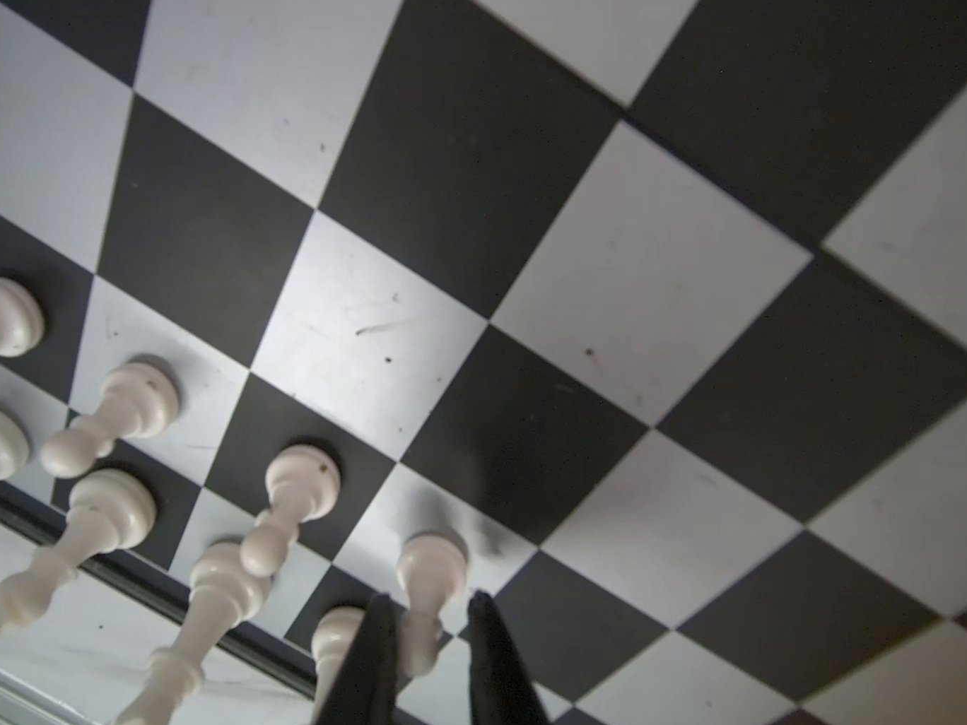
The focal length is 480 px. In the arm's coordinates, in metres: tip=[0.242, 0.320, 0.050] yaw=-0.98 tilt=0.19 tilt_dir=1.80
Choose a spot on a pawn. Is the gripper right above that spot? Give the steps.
Pawn: at (435, 564)
Going straight down, the gripper lands at: (422, 620)
Error right in the image ≈ 0.001 m
Error up in the image ≈ 0.003 m
Image right, in the arm's axes = (cos(yaw), sin(yaw)) = (cos(-0.98), sin(-0.98)) = (0.557, -0.830)
Image up, in the arm's axes = (-sin(yaw), cos(yaw)) = (0.830, 0.557)
Move = error right × image right + error up × image up = 0.001 × (0.557, -0.830) + 0.003 × (0.830, 0.557) = (0.003, 0.001) m
New position = tip + move = (0.242, 0.320) + (0.003, 0.001) = (0.245, 0.321) m
Length of the move = √(0.003² + 0.001²) = 0.003 m
Lined up (within 0.02 m)? 0.003 < 0.02, so yes
